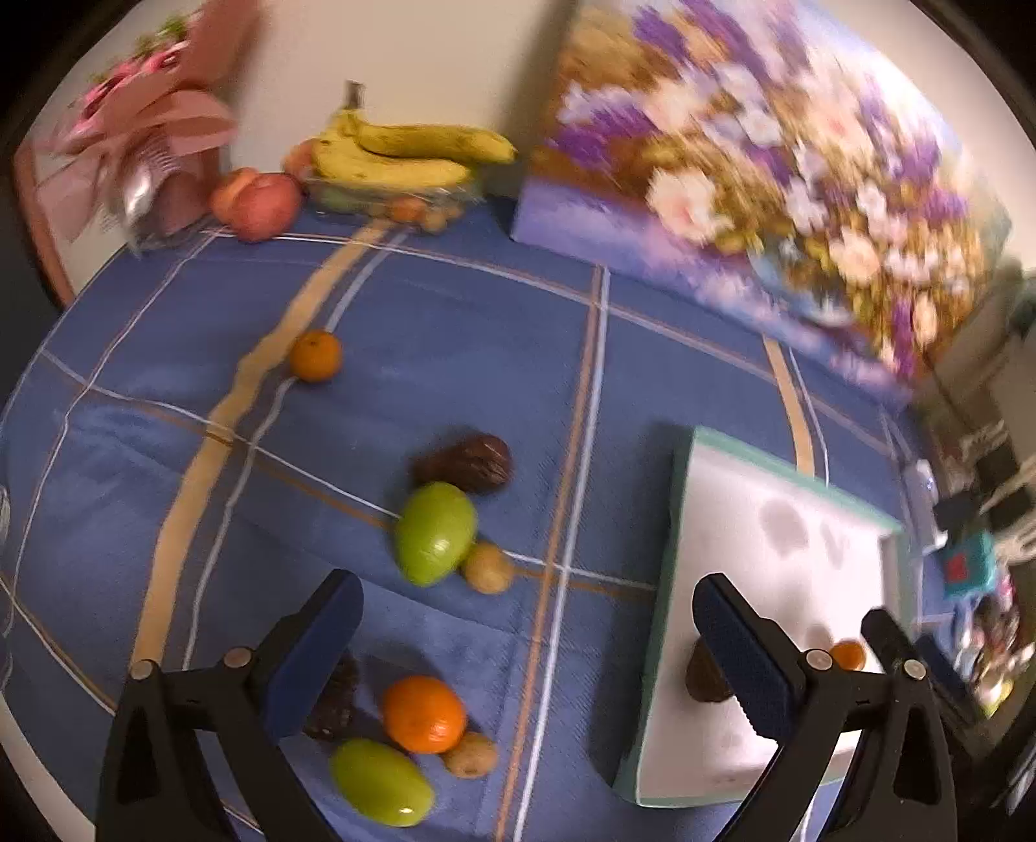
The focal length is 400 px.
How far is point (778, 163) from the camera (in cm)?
23.1
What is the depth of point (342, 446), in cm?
21.6
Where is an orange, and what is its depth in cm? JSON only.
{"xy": [423, 714], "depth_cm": 13.8}
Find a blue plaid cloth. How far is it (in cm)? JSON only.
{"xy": [454, 324], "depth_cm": 27.4}
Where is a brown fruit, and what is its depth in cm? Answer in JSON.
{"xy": [468, 464], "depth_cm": 20.3}
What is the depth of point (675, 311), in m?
0.34
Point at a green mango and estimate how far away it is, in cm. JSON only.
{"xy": [436, 533], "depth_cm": 17.7}
